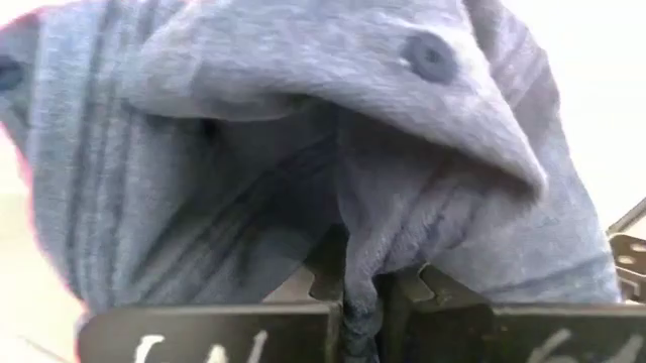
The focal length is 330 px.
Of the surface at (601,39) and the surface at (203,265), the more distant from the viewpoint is the surface at (601,39).
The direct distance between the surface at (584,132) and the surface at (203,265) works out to 13.3 inches.
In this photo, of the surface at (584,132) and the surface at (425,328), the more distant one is the surface at (584,132).
